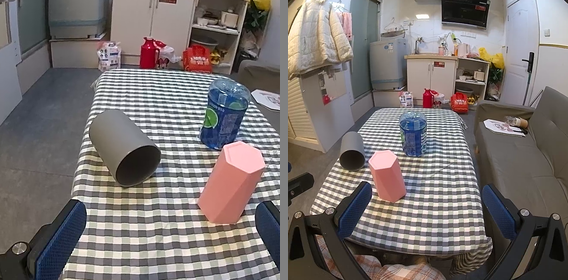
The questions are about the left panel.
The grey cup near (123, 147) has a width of 0.07 m.
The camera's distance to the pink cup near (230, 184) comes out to 0.23 m.
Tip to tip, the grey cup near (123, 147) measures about 0.12 m.
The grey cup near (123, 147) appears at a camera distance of 0.27 m.
